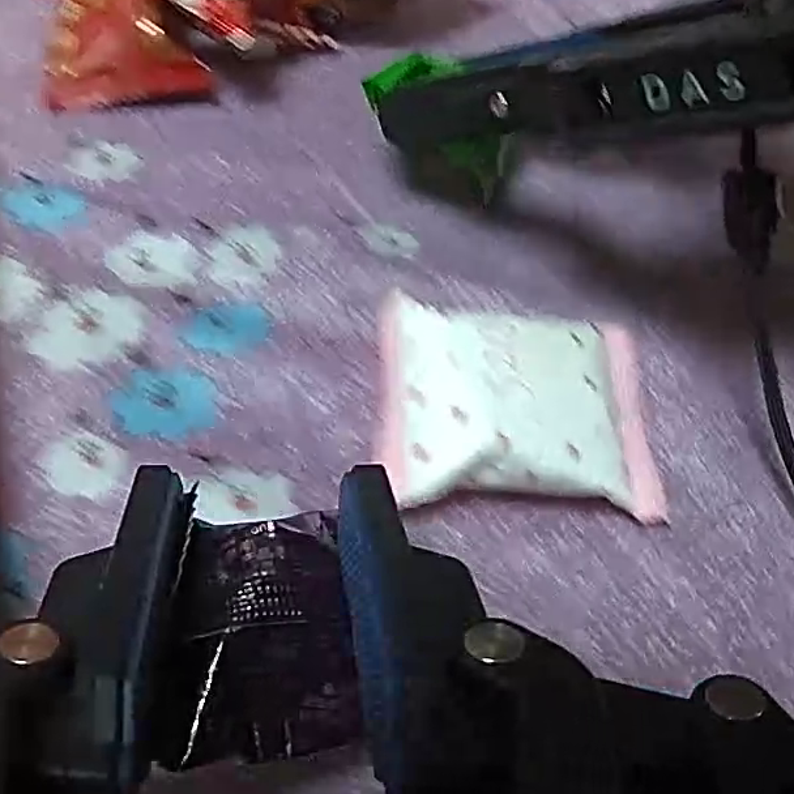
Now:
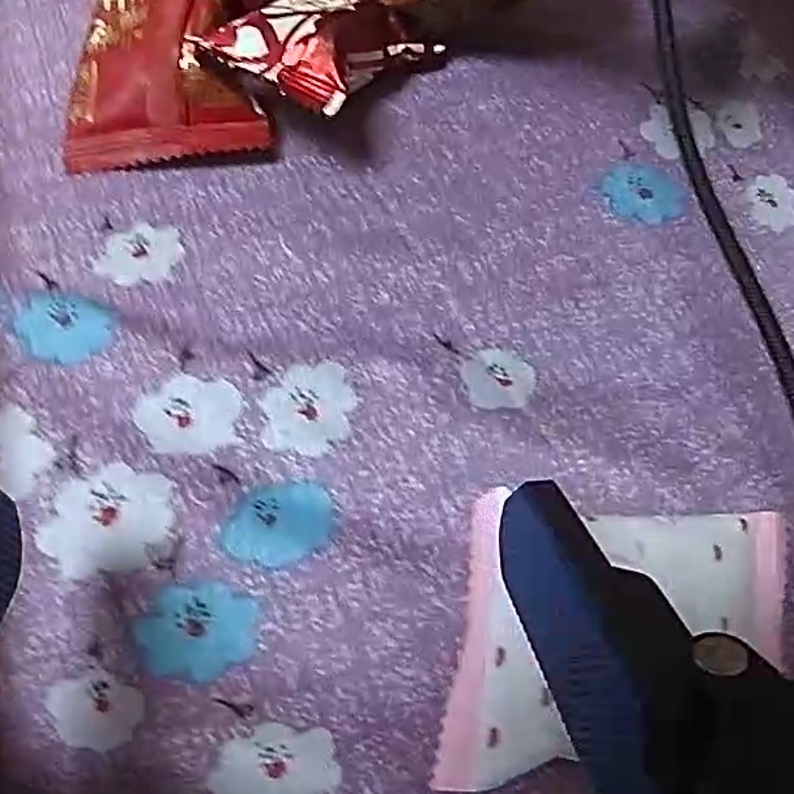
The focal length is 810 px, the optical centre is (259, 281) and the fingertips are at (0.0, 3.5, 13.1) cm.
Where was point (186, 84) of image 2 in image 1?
[146, 45]
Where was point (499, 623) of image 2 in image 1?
[410, 374]
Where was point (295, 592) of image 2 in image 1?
[244, 373]
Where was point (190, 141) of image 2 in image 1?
[146, 86]
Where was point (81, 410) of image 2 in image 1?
[61, 259]
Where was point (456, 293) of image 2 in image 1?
[352, 190]
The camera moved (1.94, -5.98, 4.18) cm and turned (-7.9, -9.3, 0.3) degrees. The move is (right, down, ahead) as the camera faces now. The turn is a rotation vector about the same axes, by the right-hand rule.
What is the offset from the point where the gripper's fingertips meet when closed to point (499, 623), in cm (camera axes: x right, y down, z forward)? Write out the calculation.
In image 1: (410, 374)
Lens distortion: too large to triangulate
Estimated depth ≈ 12.0 cm
Right of the camera ≈ 3.9 cm
Down from the camera ≈ 5.6 cm
From the fingertips = (right, down, depth) - fingertips = (3.9, 5.6, 12.0) - (0.0, 3.5, 13.1) = (3.9, 2.1, -1.1) cm
Would closing now pinch that exact spot? maybe
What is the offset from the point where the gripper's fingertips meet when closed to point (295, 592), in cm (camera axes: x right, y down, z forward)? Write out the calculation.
In image 1: (244, 373)
Lens distortion: noticeable, but triangulation still works here
Corrected for the turn = (244, 373) rotated by (7.9, 9.3, -0.3) degrees = (376, 261)
Parallax in y = 261 - 592 = -331 px
Pixels from centre = 261 - 281 = -20 px
Depth = (focal length * move down - pixels from centre * move ahead) / parallax = (810 * (-5.98) - (-20) * 4.18) / (-331) = (-4843.8 - (-83.6)) / (-331) = -4760.2 / (-331) = 14.4 cm
Right of the camera ≈ 0.7 cm
Down from the camera ≈ 5.8 cm
From the fingertips = (right, down, depth) - fingertips = (0.7, 5.8, 14.4) - (0.0, 3.5, 13.1) = (0.7, 2.3, 1.3) cm
Would closing now pinch that exact spot? no
